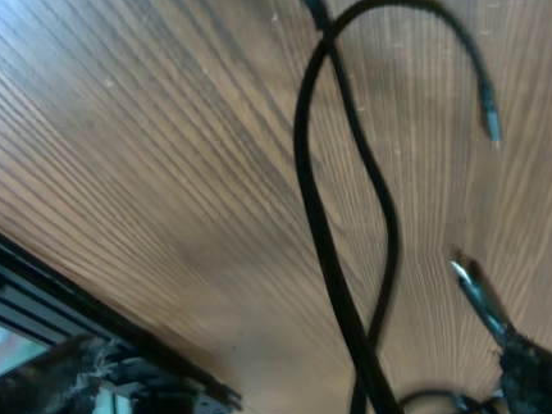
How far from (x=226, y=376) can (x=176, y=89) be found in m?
0.396

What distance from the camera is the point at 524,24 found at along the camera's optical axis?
0.190 metres

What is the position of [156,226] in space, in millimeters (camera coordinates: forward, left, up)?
(280, 78, -13)

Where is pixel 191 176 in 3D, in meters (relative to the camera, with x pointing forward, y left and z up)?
(0.248, 0.049, 0.018)

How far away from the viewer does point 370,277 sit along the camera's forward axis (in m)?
0.359

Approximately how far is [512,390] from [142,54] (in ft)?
0.608

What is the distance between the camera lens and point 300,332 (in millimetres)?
429

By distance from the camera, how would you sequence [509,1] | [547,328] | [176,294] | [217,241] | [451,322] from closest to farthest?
[509,1], [217,241], [176,294], [451,322], [547,328]

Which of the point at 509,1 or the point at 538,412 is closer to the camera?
the point at 538,412

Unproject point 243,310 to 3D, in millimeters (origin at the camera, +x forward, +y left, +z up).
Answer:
(380, 28, -94)

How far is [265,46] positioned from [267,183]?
9.0 centimetres

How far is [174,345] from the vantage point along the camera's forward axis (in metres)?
0.422

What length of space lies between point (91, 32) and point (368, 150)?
0.153 metres

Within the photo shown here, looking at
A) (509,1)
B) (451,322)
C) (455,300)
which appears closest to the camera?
(509,1)

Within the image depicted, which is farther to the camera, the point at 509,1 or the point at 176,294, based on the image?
the point at 176,294

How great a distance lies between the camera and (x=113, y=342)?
1.180ft

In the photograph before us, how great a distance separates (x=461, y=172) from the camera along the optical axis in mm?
265

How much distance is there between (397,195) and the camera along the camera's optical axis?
0.278 metres

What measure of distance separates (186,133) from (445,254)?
23.7 centimetres

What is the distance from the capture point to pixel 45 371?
0.247 feet

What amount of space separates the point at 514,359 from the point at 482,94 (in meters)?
0.177

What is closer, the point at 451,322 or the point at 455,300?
the point at 455,300

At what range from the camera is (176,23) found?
0.590 ft
